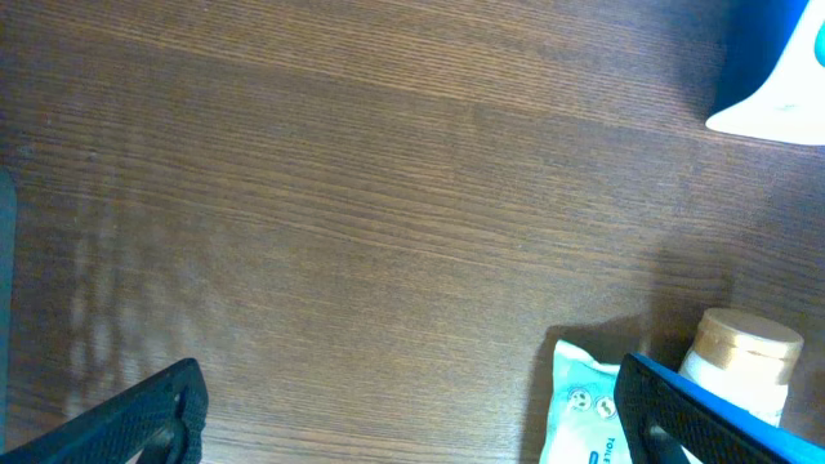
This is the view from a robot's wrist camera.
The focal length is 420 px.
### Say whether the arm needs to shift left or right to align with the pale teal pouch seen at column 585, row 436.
right

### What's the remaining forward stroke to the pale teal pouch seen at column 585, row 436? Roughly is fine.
about 11 cm

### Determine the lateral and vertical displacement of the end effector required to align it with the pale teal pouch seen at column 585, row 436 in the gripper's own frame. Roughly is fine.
right 11 cm and down 17 cm

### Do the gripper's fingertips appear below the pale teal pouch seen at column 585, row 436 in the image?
no

